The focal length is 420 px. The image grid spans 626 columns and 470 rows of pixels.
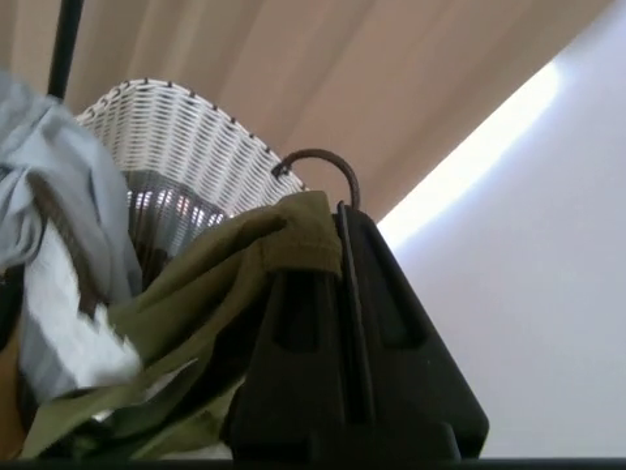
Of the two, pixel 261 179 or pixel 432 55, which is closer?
pixel 261 179

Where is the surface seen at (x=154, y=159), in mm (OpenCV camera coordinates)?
(-238, -113, 629)

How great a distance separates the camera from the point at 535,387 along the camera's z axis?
700 mm

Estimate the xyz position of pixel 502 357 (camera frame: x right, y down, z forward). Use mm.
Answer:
(333, 214, 750)

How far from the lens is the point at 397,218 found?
105.0 cm

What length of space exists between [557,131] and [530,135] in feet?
0.165

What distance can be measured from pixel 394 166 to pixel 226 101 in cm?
43.1

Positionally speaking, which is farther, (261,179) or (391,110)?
(391,110)

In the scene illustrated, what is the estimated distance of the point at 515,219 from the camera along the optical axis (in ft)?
2.580

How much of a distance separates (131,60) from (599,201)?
850 millimetres

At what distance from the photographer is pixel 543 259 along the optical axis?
0.732m

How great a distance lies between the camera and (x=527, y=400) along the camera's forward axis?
27.85 inches

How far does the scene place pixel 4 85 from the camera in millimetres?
295

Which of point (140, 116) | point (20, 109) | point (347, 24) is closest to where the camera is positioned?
point (20, 109)

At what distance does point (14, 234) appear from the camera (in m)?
0.341

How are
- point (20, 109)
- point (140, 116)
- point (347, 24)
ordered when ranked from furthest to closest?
1. point (347, 24)
2. point (140, 116)
3. point (20, 109)

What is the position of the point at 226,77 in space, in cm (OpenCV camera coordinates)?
(-16.9, -30.8, 82.3)

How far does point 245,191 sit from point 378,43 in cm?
40.0

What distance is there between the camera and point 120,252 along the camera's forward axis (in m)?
0.422

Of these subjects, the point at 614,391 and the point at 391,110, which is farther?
the point at 391,110

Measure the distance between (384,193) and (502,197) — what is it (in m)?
0.325

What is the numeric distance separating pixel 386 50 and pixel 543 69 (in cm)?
29.3

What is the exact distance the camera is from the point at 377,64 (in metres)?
0.837
